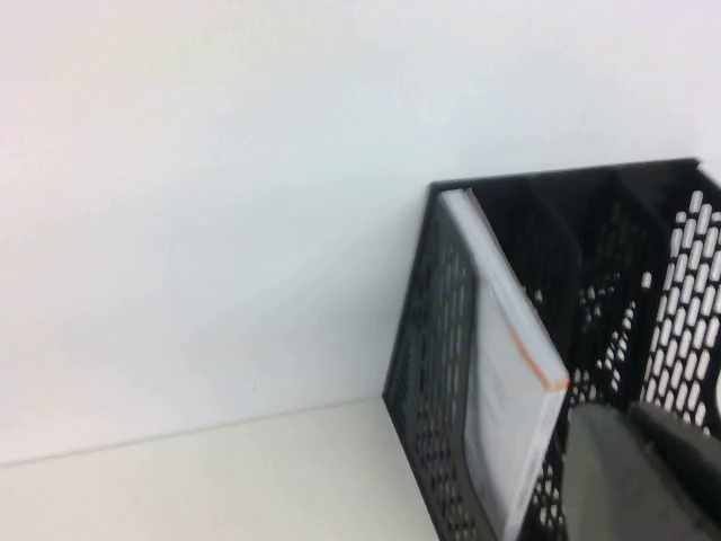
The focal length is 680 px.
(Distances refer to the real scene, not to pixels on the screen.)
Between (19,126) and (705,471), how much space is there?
1.349ft

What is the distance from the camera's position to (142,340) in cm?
56.1

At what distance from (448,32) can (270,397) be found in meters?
0.39

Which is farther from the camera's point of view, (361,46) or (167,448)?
(167,448)

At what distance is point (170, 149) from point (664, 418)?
388 mm

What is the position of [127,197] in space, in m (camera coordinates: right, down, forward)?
(-0.152, -0.055, 0.456)

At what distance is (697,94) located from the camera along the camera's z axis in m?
0.54

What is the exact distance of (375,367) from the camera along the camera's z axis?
688 millimetres

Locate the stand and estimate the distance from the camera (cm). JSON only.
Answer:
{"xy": [427, 373], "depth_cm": 59.4}

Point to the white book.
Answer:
[503, 382]

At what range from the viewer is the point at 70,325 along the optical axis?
52.6 cm

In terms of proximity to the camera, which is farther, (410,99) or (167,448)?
(167,448)

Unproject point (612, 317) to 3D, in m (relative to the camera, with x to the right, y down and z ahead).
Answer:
(0.223, 0.033, 0.595)

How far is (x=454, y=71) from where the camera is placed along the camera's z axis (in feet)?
1.50

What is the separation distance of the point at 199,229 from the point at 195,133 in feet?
0.27

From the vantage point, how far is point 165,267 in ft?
1.67

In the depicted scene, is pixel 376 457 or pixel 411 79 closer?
pixel 411 79

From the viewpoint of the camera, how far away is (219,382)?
63.0cm

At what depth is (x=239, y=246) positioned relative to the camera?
51.7 cm
